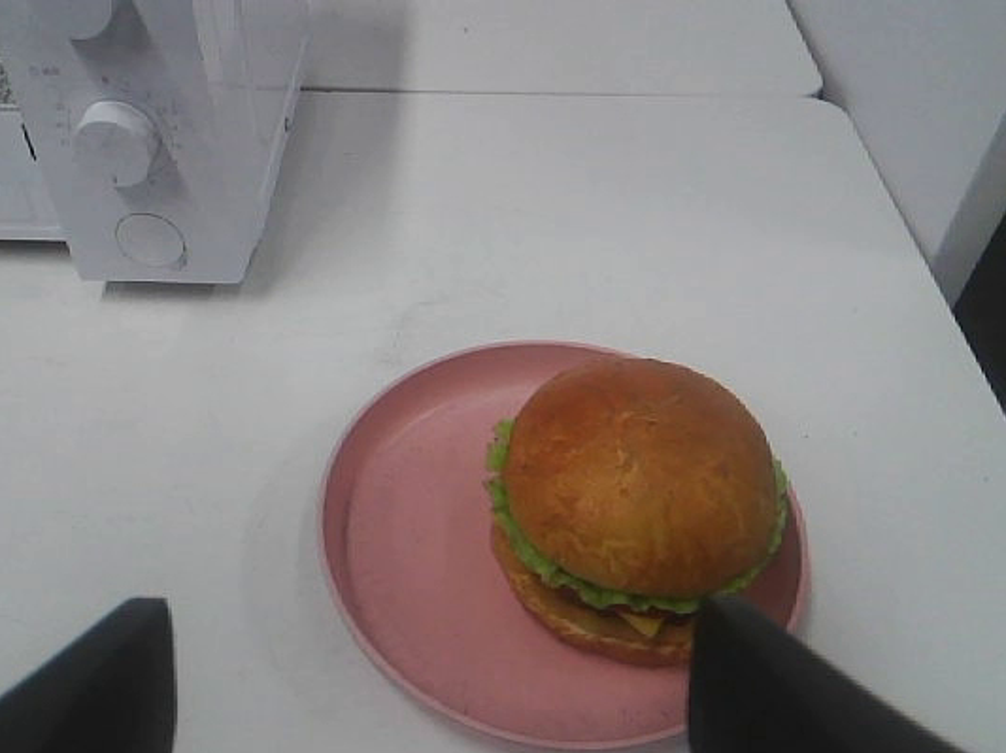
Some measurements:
Between the round button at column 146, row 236 and the burger, the tinier object in reality is the round button.
To reach the burger, the microwave at column 117, row 131 would have to move horizontally in the image, toward the right.
For the round button versus the pink plate at column 431, row 612 in the camera frame, the vertical direction is up.
